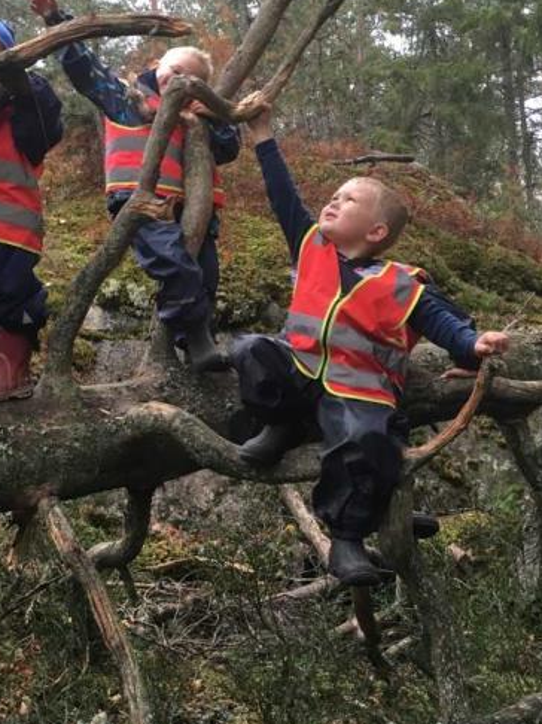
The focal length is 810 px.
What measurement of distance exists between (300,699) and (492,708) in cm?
79

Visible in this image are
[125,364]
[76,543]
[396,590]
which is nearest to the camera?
[76,543]

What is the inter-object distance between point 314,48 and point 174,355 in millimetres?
12492

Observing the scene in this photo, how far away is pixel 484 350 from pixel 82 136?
709cm

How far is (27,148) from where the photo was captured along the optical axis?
10.6ft

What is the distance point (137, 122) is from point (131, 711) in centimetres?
252

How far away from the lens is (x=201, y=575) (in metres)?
4.74

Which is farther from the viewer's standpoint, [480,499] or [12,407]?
[480,499]

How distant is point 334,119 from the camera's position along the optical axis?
53.9 ft

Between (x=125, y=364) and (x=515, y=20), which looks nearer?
(x=125, y=364)

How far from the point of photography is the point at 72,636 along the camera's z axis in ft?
11.2

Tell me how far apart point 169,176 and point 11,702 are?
2.38 metres

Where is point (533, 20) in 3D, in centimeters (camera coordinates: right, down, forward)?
(474, -622, 1500)

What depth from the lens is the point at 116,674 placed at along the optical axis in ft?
11.2

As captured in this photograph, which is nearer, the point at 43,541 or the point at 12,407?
the point at 12,407

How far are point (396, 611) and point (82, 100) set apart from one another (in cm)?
684

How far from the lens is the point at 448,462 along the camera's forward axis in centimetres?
633

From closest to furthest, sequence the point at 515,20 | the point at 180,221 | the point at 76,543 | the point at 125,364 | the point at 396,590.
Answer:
the point at 76,543 < the point at 180,221 < the point at 396,590 < the point at 125,364 < the point at 515,20

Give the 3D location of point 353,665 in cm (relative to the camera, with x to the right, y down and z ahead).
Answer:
(36, 135, 372)

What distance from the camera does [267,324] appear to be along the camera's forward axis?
6.49 metres

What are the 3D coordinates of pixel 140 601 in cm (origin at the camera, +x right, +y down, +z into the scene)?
(-69, 125, 424)

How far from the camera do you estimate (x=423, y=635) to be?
3.09 meters

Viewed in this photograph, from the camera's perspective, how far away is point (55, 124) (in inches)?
127
